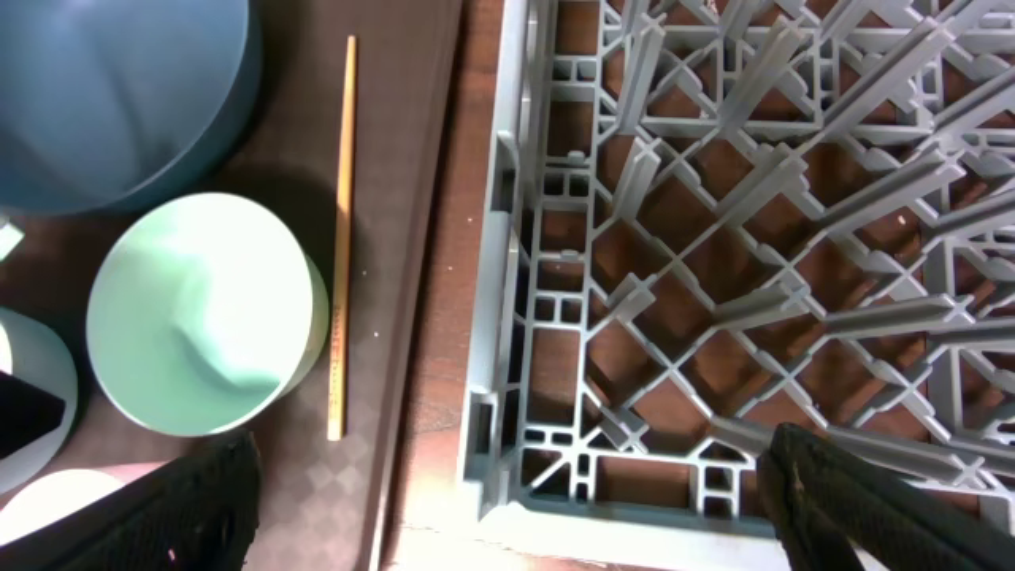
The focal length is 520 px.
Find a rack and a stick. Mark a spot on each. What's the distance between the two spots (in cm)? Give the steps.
Rack: pixel (746, 238), depth ≈ 26.0 cm
Stick: pixel (341, 238), depth ≈ 29.2 cm
Difference across the image ≈ 21.5 cm
Depth difference = 29.2 - 26.0 = 3.2 cm
Total distance = √(difference across the image² + depth difference²) = √(21.5² + 3.2²) = 21.7 cm
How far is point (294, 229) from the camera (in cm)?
30.0
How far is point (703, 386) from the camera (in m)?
0.262
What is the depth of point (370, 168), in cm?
30.1
